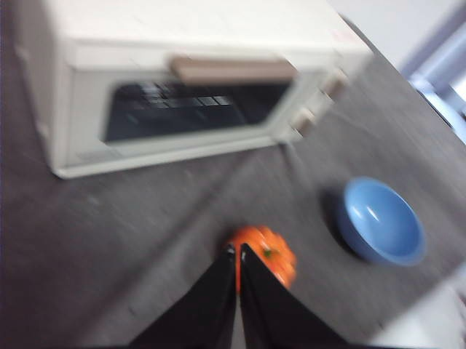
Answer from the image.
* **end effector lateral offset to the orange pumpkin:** Right: 3.2 centimetres.
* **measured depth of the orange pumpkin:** 37.9 centimetres.
